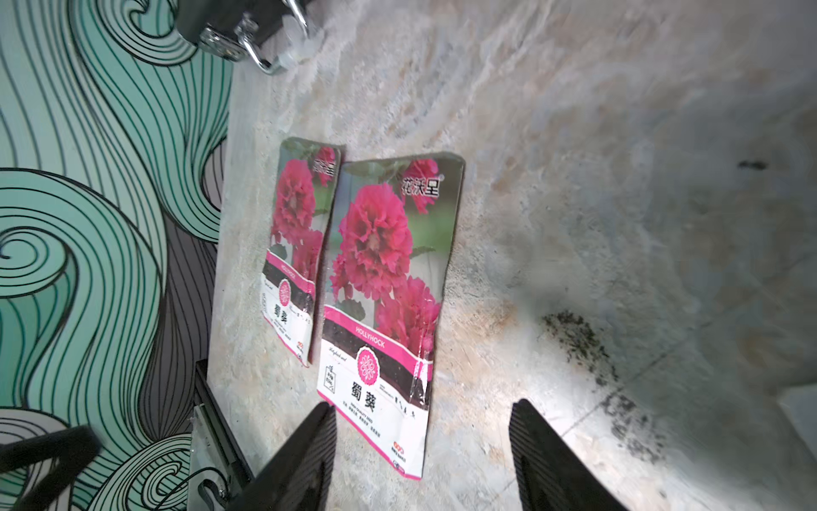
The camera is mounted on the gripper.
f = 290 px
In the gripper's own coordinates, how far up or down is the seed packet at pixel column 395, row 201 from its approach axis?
Up: 0.035 m.
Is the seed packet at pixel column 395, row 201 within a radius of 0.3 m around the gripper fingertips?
Yes.
